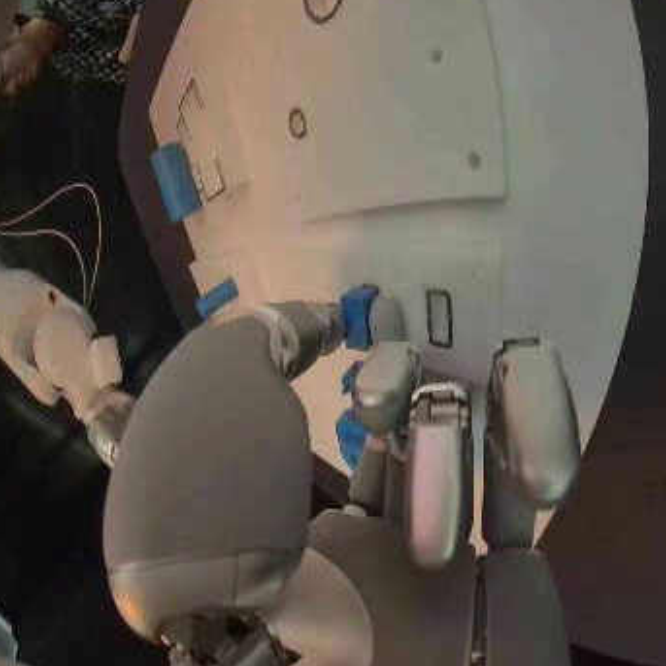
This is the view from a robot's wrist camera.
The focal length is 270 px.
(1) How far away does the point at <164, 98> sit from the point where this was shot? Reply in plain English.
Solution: That's 197 mm.
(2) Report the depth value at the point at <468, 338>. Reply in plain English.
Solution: Maybe 106 mm.
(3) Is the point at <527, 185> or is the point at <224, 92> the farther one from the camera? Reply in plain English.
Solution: The point at <224, 92>, by depth.
